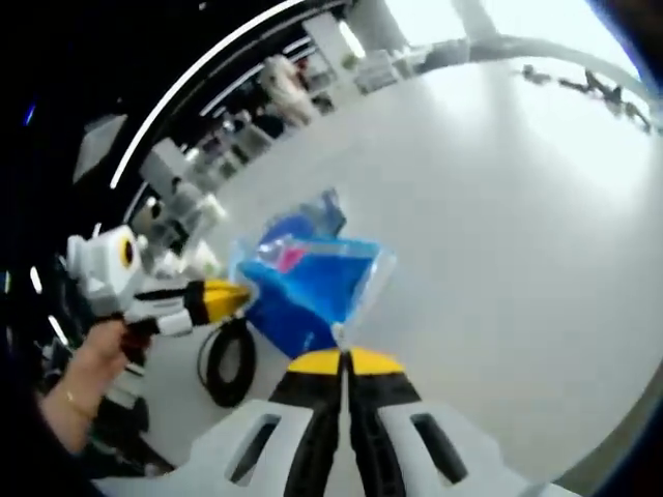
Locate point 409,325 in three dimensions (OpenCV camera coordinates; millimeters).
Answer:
(56, 60, 168)

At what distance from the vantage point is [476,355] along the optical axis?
126 millimetres

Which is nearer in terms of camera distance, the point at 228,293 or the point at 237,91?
the point at 228,293

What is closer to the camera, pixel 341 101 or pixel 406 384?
pixel 406 384

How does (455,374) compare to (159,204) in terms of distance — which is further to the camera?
(159,204)

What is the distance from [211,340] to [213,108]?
5.500 meters

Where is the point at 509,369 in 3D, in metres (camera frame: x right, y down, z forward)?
(0.119, 0.082, 0.105)

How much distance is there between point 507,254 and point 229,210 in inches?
27.06

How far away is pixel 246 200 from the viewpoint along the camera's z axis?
0.581m

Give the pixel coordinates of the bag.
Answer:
(311,285)

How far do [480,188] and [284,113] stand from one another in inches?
103.91

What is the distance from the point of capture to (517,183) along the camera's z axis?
7.40 inches

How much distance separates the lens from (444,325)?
0.153 metres

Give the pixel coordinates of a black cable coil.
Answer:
(222, 363)

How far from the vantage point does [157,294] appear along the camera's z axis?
160 mm

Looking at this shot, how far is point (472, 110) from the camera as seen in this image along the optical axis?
333mm

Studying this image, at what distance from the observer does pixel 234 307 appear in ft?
0.609

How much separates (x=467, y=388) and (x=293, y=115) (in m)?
2.792

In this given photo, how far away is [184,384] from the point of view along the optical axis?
0.246 meters
